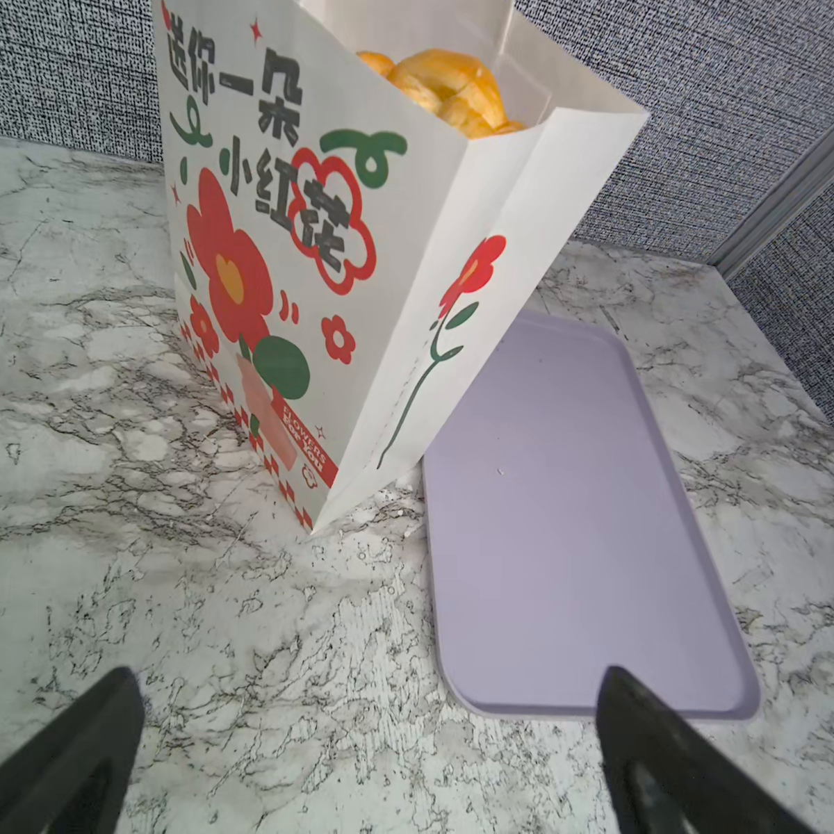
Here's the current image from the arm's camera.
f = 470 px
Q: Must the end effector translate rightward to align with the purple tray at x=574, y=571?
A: yes
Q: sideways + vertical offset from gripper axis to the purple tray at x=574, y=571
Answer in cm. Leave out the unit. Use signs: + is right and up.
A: 17.4, -18.0
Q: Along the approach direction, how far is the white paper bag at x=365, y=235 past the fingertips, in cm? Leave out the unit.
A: 12.3
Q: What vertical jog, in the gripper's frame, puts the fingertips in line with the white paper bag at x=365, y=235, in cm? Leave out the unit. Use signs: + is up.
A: 7.0
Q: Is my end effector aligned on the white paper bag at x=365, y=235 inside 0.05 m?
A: no
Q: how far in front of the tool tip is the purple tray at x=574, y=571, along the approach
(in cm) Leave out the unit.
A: 22.8
